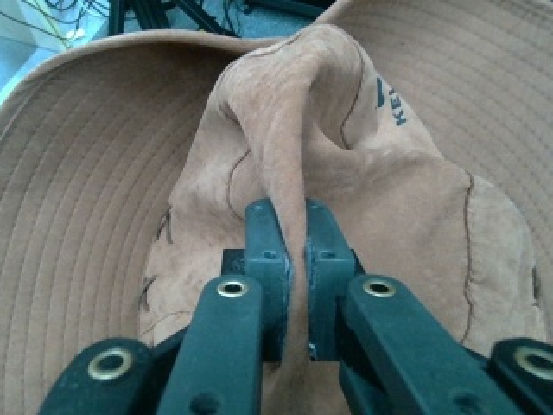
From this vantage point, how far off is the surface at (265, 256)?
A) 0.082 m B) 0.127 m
A
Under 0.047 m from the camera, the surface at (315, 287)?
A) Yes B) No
B
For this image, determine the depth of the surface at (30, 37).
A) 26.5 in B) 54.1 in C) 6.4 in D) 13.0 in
B
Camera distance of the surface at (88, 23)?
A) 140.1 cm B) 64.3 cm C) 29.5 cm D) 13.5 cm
A
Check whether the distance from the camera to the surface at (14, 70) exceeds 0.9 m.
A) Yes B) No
A
